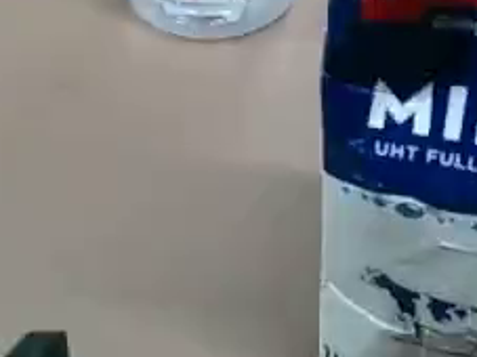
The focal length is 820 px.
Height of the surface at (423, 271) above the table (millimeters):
89
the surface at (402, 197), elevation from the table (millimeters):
112
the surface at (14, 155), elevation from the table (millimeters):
0
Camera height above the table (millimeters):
252
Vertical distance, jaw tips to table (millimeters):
111
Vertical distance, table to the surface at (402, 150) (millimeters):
125
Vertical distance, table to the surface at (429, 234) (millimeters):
102
